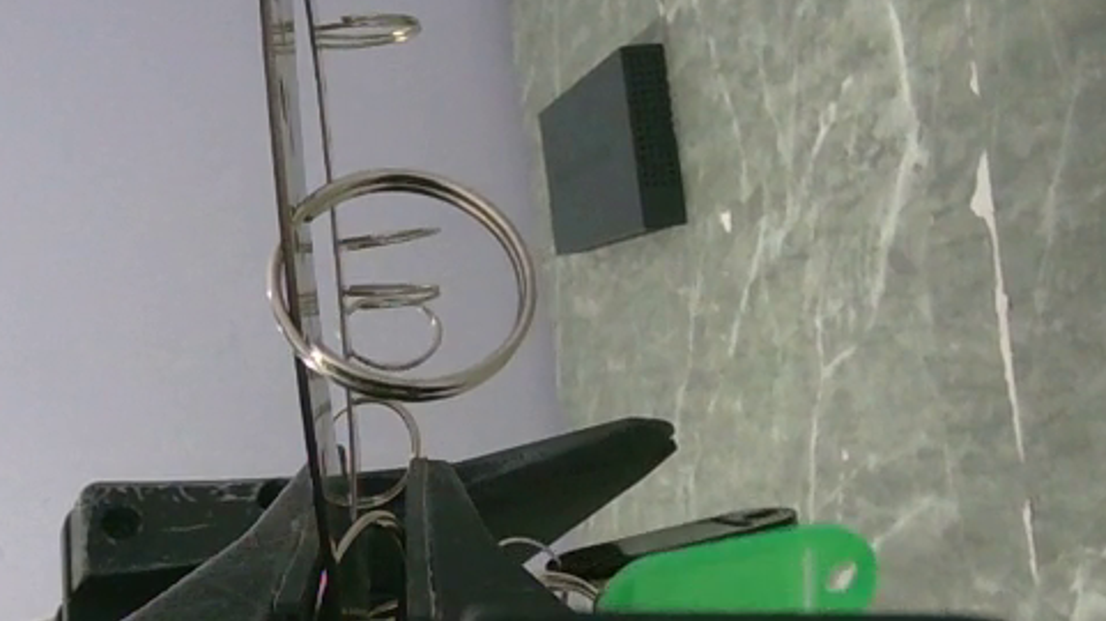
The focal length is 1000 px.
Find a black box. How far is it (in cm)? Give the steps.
Location: (612, 175)
Endpoints: (599, 65), (621, 238)
Size in pixels = √((621 - 599)² + (238 - 65)²) = 174 px
Real size ≈ 9.9 cm
Depth = focal length · real size / size in pixels = 1000 · 9.9 / 174 = 56.9 cm
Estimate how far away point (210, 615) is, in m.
0.083
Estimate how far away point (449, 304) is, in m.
0.823
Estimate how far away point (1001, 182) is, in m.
0.317
